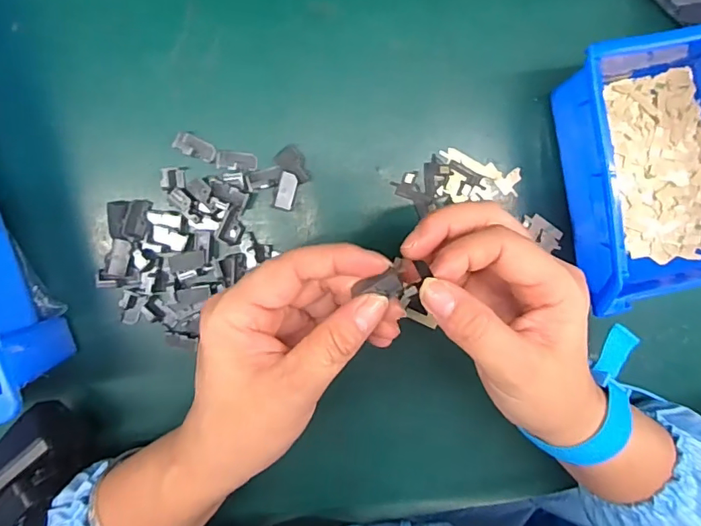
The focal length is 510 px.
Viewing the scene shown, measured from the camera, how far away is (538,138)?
0.996 feet

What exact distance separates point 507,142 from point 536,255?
0.382 ft

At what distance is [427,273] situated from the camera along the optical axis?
0.212 metres

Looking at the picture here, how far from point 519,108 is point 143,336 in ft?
0.860

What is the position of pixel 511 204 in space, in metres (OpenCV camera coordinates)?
(0.099, -0.036, 0.308)

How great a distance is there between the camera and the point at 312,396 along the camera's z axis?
21.1 centimetres

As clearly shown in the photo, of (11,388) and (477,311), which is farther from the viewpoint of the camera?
(11,388)

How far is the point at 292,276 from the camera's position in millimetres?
214

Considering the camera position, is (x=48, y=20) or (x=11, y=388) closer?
(x=11, y=388)

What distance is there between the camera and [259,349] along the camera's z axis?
0.707 feet

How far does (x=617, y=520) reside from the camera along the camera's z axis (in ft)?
0.903

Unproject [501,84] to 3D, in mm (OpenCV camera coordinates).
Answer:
(91, -107, 301)

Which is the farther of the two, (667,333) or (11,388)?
(667,333)

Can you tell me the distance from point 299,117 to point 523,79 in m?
0.136

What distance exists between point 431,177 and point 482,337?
129 millimetres

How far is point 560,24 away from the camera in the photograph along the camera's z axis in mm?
299

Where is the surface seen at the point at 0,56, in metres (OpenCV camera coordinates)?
(-0.191, -0.113, 0.292)

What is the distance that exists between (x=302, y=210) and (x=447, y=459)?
0.179 m

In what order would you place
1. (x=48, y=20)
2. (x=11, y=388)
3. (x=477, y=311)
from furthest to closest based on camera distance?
(x=48, y=20)
(x=11, y=388)
(x=477, y=311)

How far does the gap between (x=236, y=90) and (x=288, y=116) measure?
3.2 centimetres

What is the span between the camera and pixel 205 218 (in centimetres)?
29.8

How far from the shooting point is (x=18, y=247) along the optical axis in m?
0.302

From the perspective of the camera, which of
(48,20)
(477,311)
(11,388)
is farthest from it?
(48,20)
